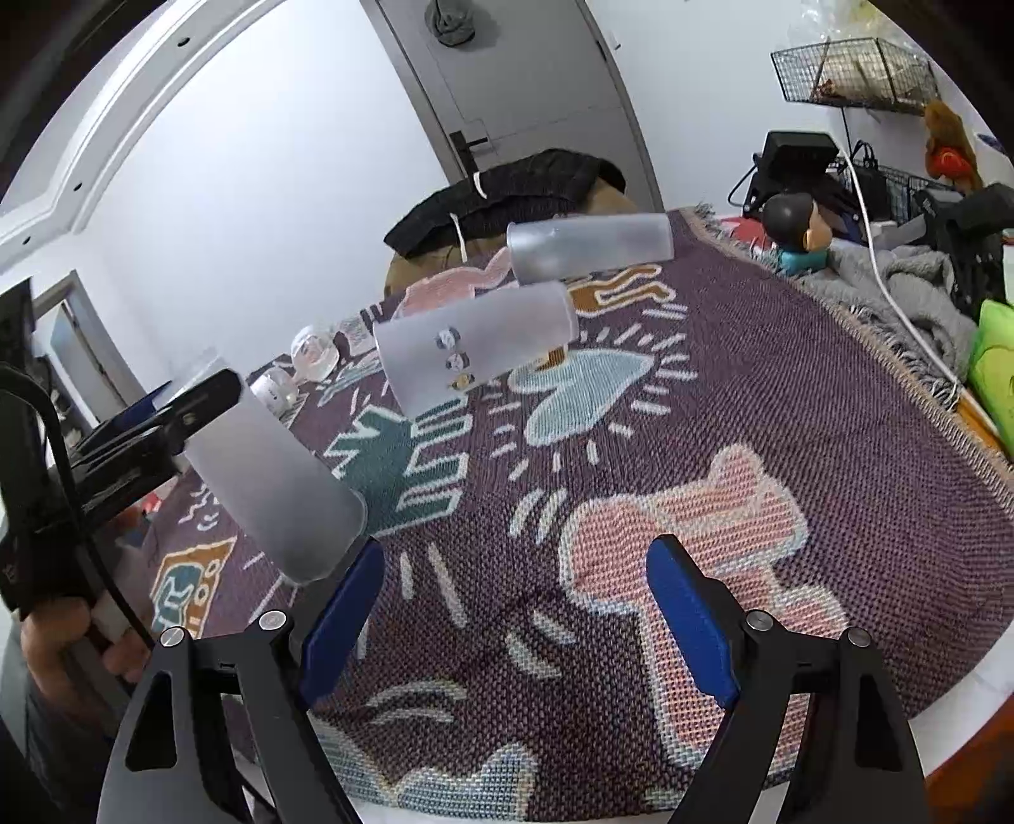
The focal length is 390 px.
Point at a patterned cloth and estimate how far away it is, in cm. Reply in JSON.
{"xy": [515, 676], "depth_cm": 14.0}
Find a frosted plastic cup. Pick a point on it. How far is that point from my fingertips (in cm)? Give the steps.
Where the fingertips would meet: pixel (516, 542), depth ≈ 12.9 cm
Frosted plastic cup: pixel (442, 353), depth ≈ 27.5 cm
Forward = object depth - fingertip depth = 27.5 - 12.9 = 14.6 cm
Right of the fingertips ≈ -5.2 cm
Down from the fingertips ≈ -9.6 cm
Straight-line distance = sqrt(forward^2 + right^2 + down^2) = sqrt(14.6^2 + (-5.2)^2 + (-9.6)^2) = 18.2 cm
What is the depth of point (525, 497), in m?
0.21
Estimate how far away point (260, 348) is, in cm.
190.8
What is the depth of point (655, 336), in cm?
28.7
